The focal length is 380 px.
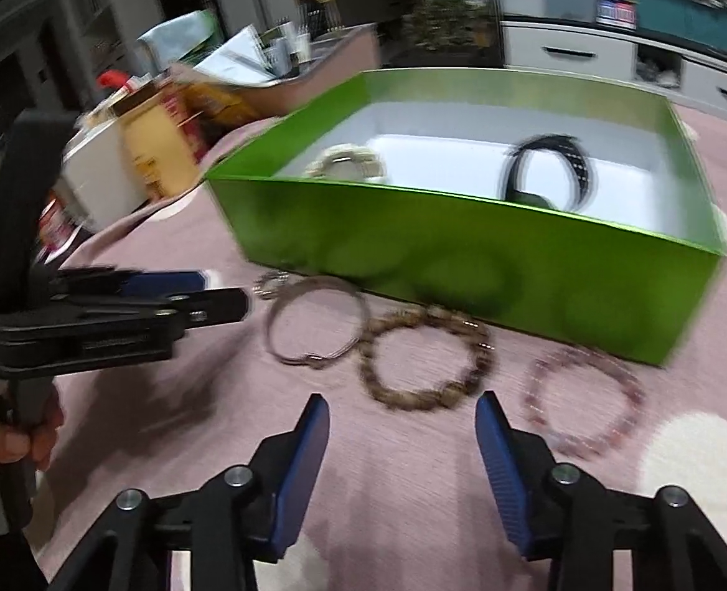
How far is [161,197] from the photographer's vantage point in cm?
39.7

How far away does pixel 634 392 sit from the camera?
0.442ft

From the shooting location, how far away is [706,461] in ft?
0.336

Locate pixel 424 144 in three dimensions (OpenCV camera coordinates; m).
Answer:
(0.054, -0.142, 0.336)

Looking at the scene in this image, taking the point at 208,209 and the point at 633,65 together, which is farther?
the point at 633,65

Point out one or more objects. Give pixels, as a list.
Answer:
- ring (272,283)
- brown bracelet (427,367)
- pink bracelet (586,401)
- bangle (315,327)

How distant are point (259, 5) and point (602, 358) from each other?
306.4 centimetres

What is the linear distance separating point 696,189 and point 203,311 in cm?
25.1

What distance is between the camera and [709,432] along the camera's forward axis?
11.0 centimetres

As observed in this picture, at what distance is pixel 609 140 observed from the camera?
0.813 ft

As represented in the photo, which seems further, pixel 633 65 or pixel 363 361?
pixel 633 65

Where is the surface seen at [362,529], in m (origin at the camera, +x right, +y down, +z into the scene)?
(-0.002, 0.092, 0.131)

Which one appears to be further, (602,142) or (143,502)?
(602,142)

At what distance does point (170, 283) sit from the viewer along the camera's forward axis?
22.4 cm

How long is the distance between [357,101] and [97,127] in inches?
14.67

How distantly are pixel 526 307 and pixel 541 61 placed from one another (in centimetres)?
176.3

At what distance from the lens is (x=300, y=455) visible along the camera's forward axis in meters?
0.090

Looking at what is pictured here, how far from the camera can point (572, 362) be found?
15.6 cm
